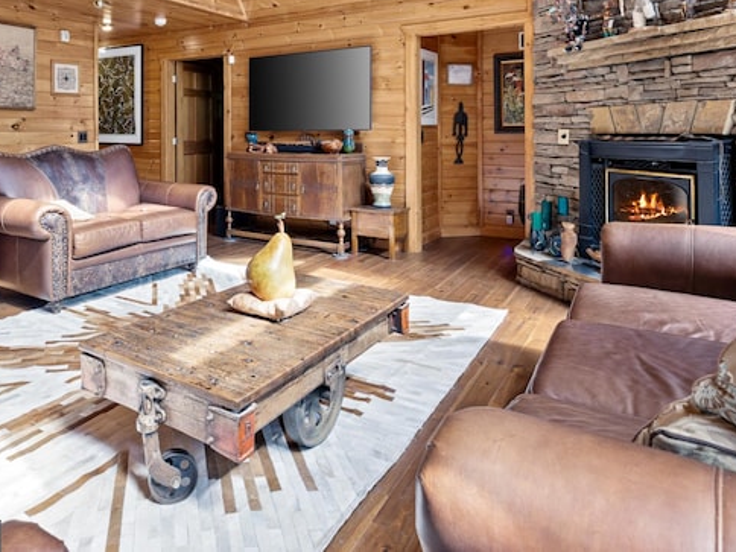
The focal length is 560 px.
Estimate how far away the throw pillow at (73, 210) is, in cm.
389.0
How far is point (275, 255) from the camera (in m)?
2.02
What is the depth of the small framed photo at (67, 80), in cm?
571.1
